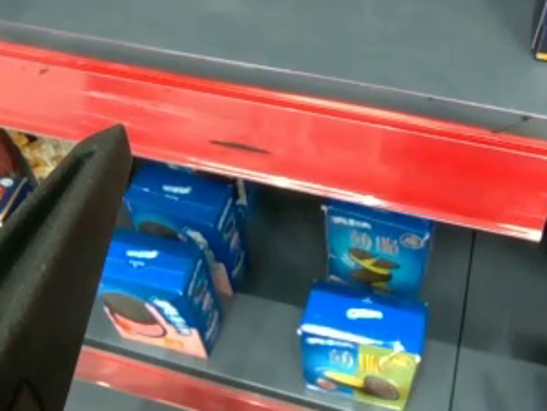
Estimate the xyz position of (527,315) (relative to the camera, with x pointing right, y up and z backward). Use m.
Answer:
(0.260, -0.112, -0.595)

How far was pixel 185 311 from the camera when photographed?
1.728 ft

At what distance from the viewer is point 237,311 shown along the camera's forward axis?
24.27 inches

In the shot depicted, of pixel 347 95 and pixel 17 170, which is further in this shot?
pixel 17 170

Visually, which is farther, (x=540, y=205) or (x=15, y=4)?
(x=15, y=4)

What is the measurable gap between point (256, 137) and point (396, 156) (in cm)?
5.9

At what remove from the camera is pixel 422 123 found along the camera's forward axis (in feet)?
0.73

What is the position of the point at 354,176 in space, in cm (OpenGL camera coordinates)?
(3.4, 1.2, -24.5)

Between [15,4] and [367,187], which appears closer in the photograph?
[367,187]

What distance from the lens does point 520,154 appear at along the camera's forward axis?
0.702 feet

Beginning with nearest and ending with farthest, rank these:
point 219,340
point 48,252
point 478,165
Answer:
point 48,252
point 478,165
point 219,340

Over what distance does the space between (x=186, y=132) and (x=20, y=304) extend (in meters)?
0.18

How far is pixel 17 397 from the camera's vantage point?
0.08 metres

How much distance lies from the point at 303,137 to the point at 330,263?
38.0 centimetres

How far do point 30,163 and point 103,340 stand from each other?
0.23 metres

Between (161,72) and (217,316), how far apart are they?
0.38m

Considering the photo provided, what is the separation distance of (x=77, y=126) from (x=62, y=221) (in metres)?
0.20

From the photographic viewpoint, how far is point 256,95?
0.784 feet

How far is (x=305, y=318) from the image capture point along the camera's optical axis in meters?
0.48

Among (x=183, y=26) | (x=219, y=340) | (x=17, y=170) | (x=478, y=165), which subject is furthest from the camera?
(x=17, y=170)

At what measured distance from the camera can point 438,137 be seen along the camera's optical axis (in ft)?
0.73

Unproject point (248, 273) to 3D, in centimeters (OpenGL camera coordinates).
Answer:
(-2.5, -7.1, -64.7)

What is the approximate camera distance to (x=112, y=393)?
0.70 m
